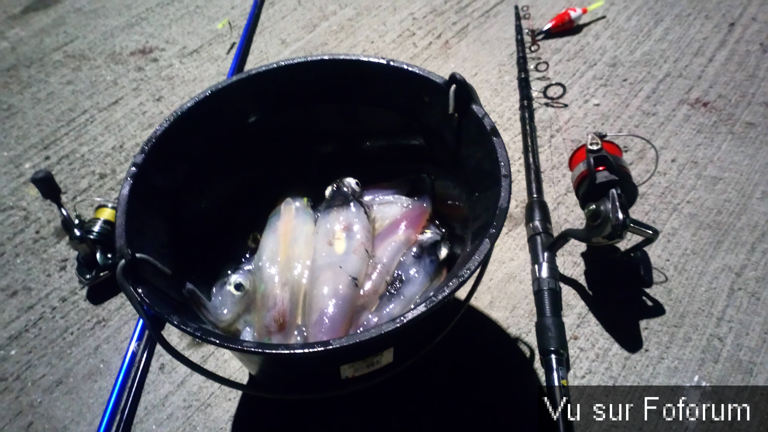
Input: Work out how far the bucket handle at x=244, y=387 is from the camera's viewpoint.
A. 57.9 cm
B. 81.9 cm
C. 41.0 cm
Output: C
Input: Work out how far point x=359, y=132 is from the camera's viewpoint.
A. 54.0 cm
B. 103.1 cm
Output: A
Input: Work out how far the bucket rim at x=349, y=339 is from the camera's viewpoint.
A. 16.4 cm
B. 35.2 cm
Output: B
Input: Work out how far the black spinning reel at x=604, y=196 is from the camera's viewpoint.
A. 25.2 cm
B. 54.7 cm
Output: B
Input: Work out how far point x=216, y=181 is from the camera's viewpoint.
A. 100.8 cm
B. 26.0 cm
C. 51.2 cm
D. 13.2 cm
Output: C
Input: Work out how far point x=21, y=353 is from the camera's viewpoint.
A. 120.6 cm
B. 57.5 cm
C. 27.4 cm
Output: B
